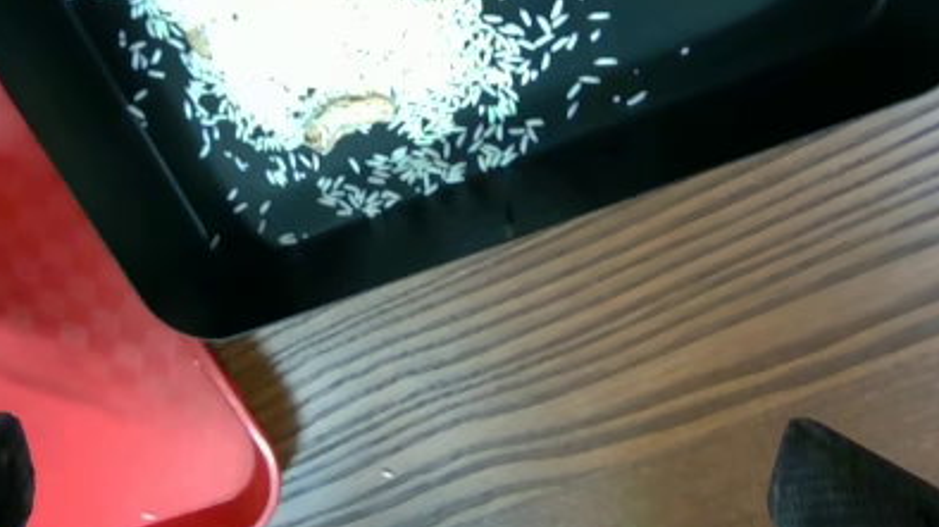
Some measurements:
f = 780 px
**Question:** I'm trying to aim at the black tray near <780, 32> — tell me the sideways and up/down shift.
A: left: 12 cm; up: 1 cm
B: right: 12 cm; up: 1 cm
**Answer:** B: right: 12 cm; up: 1 cm

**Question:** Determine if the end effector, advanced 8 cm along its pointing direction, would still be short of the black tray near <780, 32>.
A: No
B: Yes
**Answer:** B: Yes

